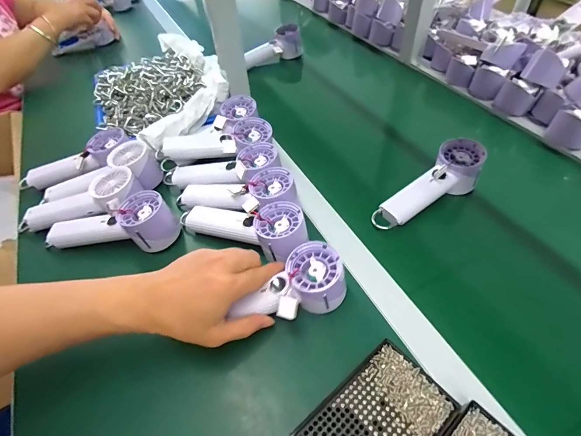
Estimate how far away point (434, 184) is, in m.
0.48
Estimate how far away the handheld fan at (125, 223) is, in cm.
48.4
